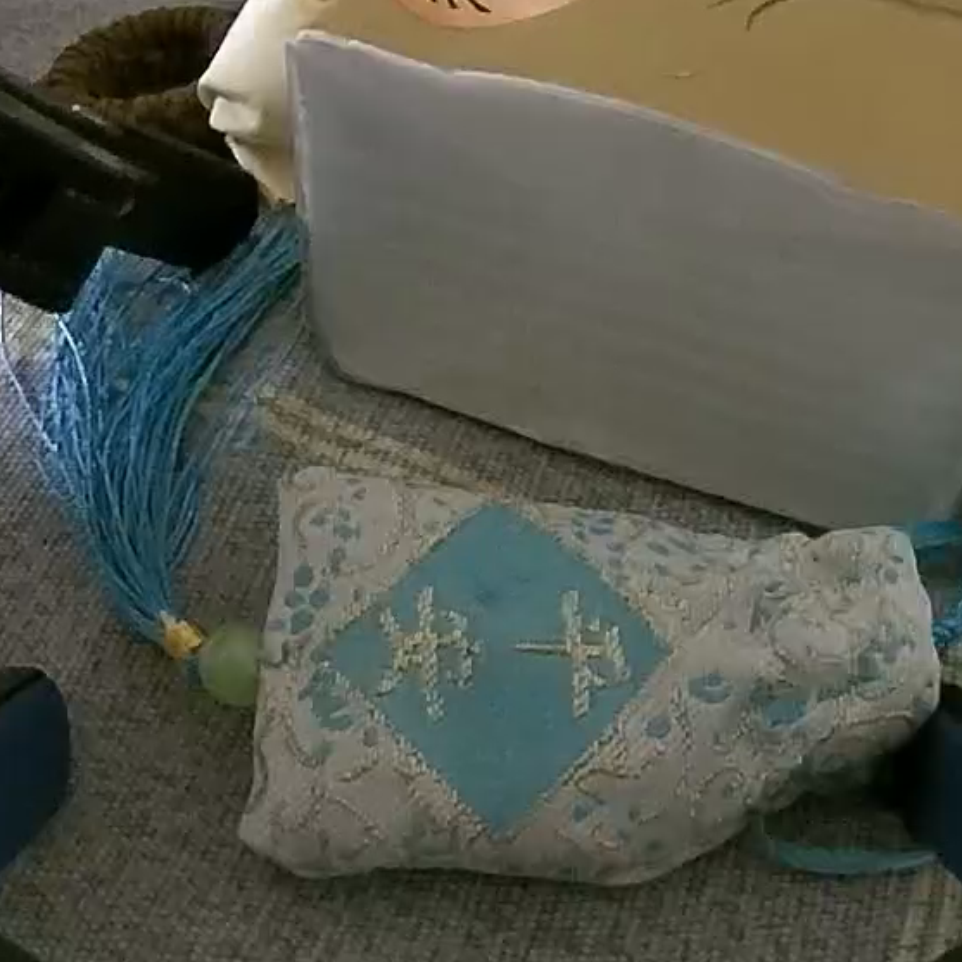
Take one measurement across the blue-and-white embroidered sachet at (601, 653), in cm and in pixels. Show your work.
True span ≈ 4.0 cm
Edge pixels: (577, 880), (616, 513)
Span in the image = √((616 - 577)² + (880 - 513)²) = 369 px
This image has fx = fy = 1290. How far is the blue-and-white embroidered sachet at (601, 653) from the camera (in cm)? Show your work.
Depth = focal length × true span / span in the image = 1290 × 4.0 / 369 = 14.0 cm
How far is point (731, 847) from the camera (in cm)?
14.0
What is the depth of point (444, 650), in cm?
13.1
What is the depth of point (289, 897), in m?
0.136
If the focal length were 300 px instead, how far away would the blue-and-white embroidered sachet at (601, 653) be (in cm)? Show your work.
Depth = focal length × true span / span in the image = 300 × 4.0 / 369 = 3.3 cm
